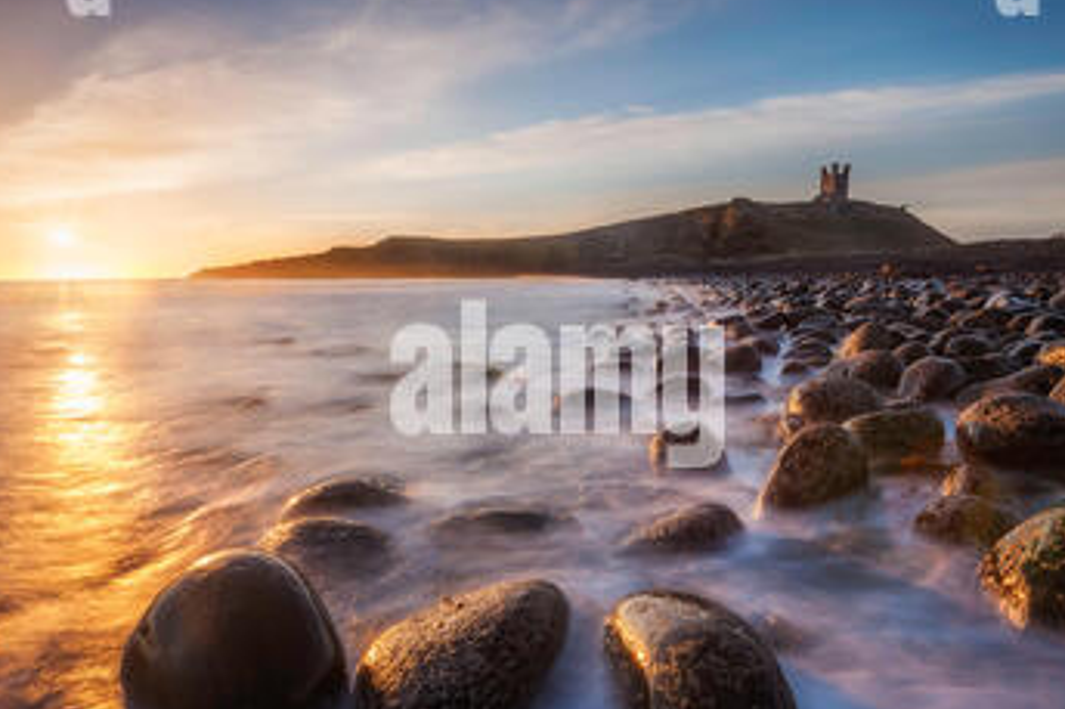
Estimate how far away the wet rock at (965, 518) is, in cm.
209.2
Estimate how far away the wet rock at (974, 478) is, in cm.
237.7
